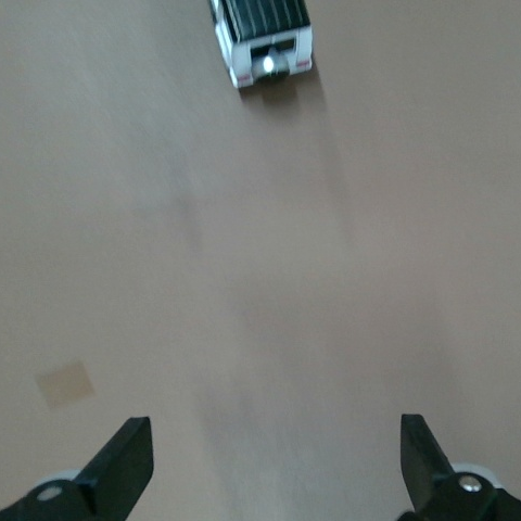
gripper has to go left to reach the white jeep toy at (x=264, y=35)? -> yes
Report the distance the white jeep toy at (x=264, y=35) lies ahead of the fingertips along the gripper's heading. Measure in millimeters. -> 73 millimeters
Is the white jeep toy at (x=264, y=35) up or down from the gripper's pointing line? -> up
